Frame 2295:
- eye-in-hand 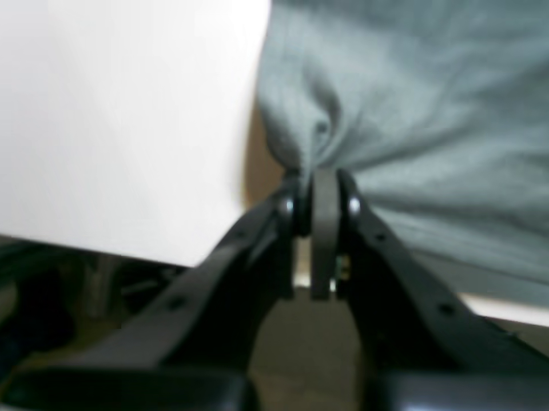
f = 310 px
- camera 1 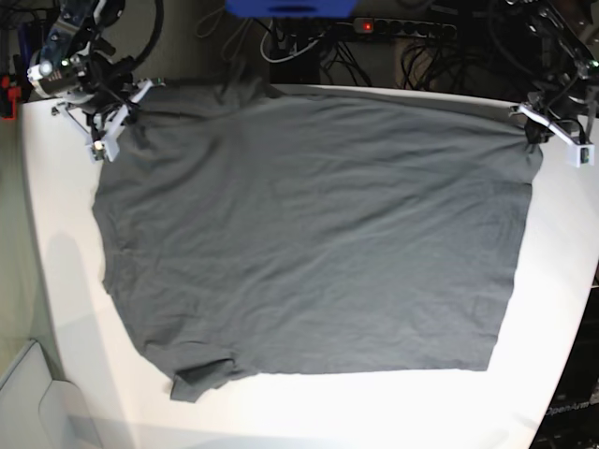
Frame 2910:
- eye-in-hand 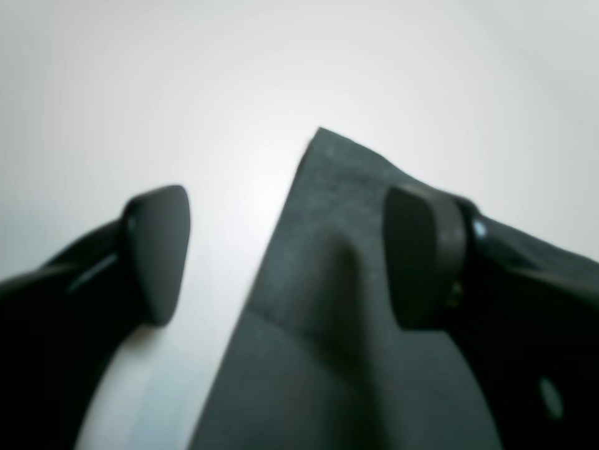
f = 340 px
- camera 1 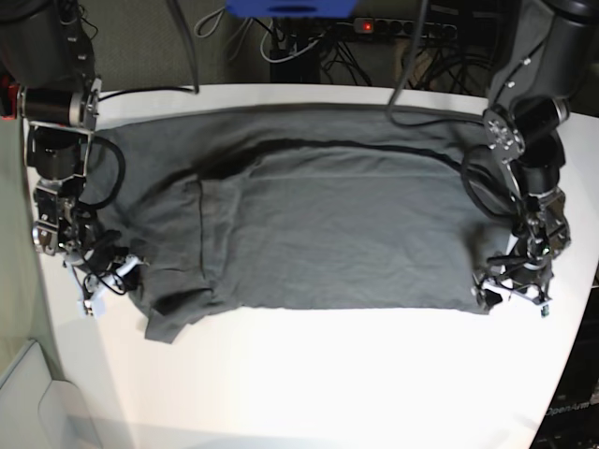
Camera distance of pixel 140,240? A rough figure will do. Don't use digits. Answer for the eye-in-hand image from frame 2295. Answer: Six inches.
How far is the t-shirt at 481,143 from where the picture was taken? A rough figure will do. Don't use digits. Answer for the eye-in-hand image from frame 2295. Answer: Five inches.
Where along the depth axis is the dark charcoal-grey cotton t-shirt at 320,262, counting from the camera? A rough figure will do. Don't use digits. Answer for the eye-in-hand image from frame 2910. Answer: Five inches.
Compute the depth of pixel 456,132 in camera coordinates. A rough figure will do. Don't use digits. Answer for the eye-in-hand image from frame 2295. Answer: Five inches.
